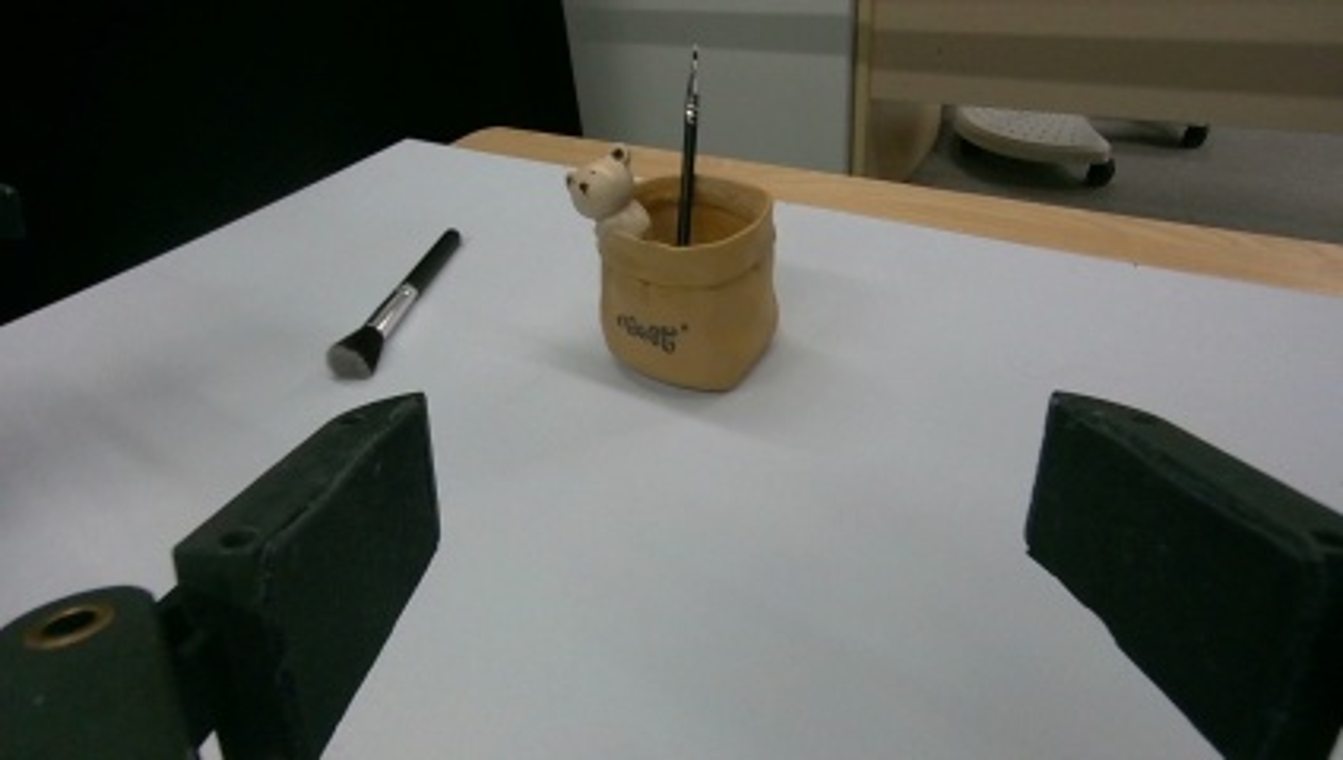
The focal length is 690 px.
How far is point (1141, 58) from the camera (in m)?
1.177
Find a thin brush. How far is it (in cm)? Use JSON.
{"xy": [356, 353], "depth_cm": 35.4}
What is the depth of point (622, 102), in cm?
170.9
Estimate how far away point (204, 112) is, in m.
1.051
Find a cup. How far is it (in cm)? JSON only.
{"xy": [688, 296], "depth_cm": 28.3}
